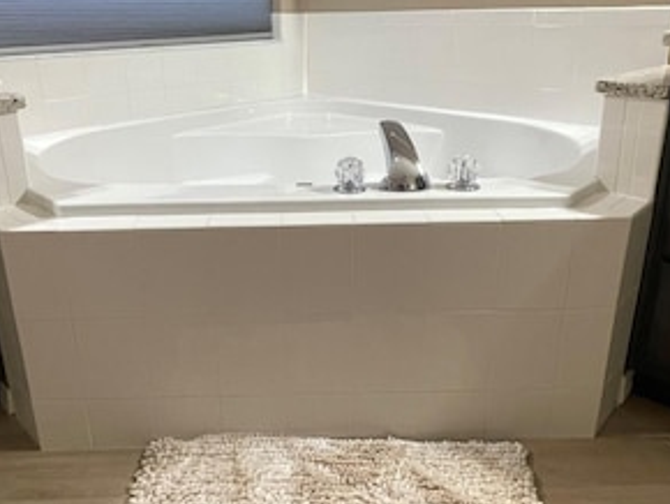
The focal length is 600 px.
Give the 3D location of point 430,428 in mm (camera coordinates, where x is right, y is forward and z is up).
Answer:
(206, 1361, -381)

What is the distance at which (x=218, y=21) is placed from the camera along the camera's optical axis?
2.25m

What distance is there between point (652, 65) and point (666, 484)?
1119 mm

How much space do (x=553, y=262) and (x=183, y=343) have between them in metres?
0.77

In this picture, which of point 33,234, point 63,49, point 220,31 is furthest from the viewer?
point 220,31

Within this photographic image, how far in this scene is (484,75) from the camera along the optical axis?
2.02 meters

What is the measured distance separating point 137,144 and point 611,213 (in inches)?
55.2

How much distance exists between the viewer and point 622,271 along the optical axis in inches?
49.4

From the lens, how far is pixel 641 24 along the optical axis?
1.71 meters

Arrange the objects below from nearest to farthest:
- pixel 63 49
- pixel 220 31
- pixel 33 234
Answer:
pixel 33 234, pixel 63 49, pixel 220 31

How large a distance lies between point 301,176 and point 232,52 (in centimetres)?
62

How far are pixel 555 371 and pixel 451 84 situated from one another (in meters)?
1.15

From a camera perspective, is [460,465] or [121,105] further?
[121,105]

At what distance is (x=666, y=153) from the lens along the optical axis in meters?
1.28

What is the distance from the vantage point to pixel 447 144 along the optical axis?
2.01 m

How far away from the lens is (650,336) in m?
1.42

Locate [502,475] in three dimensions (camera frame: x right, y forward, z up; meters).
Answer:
(0.33, 1.26, -0.44)

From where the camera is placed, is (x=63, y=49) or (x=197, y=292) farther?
(x=63, y=49)

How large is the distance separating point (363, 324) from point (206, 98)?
1322 mm

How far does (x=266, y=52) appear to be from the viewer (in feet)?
7.68

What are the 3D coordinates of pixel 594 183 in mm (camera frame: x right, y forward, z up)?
(563, 1332, 154)

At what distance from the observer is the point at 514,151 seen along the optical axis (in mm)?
1887

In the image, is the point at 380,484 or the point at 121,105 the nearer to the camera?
the point at 380,484
